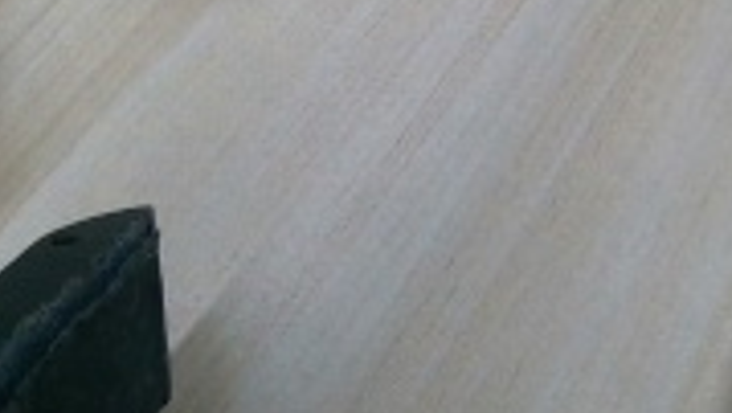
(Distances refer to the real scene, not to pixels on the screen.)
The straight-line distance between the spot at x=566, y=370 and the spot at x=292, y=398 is 3 cm.
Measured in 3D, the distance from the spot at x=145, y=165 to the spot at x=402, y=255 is 4 cm.
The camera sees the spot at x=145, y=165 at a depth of 12 cm.
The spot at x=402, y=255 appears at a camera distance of 11 cm.
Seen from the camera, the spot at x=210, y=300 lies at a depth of 11 cm.
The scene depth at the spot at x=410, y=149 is 12 cm.
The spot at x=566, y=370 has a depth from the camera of 10 cm.
